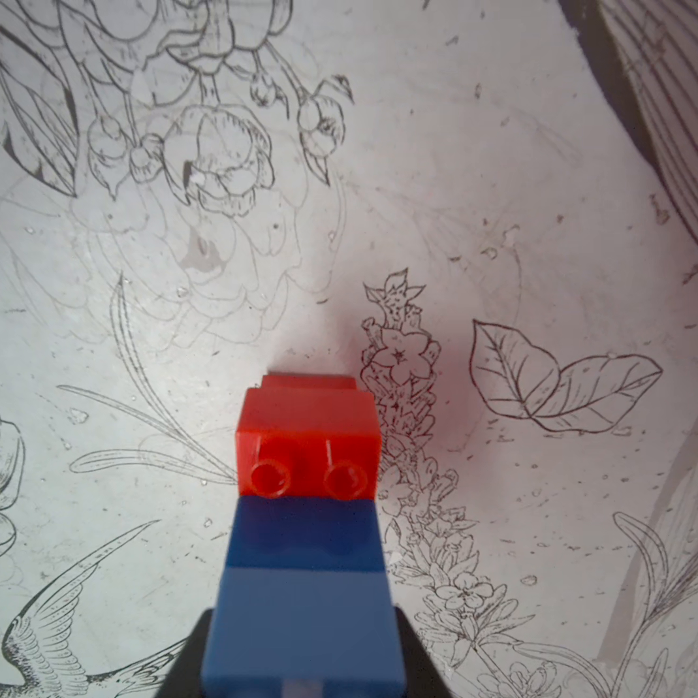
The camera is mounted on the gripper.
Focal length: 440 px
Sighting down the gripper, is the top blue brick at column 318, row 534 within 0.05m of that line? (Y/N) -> Y
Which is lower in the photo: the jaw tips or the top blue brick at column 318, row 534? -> In the photo, the jaw tips appear lower than the top blue brick at column 318, row 534.
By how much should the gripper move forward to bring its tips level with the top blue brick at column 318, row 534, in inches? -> 0.3in more.
